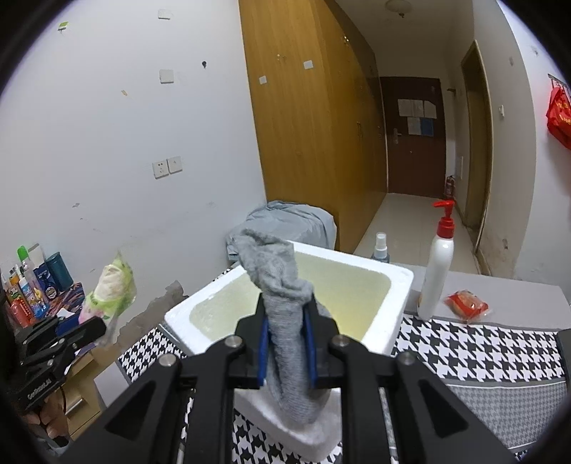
what is the distance from camera to the small spray bottle seen at [380, 246] minus the distance to the grey sock seen at [281, 303] Approximately 0.247 metres
Compare the depth of point [162, 119] and the white pump bottle seen at [437, 271]; which is closer to the camera? The white pump bottle seen at [437, 271]
Which one is deeper in the image, point [374, 153] or the small red packet seen at [466, 304]? Point [374, 153]
Along the viewing direction, how far away is point [325, 237]? Approximately 1.401 metres
Say which is more distant from the camera: point [255, 189] or point [272, 309]. Point [255, 189]
Work out how far point [329, 236] is from the camera's viewpoint. Approximately 1.428 metres
Let me know the depth of point [436, 152]. Approximately 2.704 metres
